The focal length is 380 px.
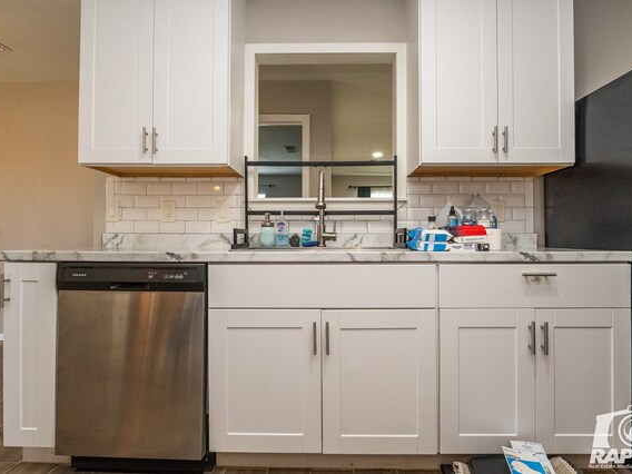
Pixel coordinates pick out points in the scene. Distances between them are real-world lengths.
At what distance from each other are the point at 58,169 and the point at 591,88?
441 cm

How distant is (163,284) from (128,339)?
0.26 m

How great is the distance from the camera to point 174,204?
7.36 feet

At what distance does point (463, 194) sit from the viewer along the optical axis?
85.5 inches

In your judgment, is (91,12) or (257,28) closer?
(91,12)

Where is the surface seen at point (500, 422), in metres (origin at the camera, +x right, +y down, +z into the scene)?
(0.74, 0.75, 1.49)

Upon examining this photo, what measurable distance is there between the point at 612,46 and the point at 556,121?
552 mm

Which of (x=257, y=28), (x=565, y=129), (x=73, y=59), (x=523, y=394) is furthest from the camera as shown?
(x=73, y=59)

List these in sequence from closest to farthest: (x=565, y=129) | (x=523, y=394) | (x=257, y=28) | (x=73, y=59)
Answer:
1. (x=523, y=394)
2. (x=565, y=129)
3. (x=257, y=28)
4. (x=73, y=59)

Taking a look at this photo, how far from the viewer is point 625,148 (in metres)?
1.56

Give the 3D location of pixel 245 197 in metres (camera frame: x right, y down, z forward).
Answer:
(-0.41, -0.23, 2.22)

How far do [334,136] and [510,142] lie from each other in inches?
38.6

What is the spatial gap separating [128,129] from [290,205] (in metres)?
0.92

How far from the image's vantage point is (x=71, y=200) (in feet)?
12.4

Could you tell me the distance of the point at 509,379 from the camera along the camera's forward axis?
58.7 inches

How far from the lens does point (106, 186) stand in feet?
7.54

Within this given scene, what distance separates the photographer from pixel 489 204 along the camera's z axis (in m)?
2.15

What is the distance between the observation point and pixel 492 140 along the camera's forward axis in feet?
6.08

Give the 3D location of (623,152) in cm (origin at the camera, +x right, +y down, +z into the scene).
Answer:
(131, -36, 157)

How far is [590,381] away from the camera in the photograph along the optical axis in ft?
4.85

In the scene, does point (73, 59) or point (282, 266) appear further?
point (73, 59)

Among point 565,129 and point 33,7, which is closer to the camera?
point 565,129

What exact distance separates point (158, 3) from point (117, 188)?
1.03 m
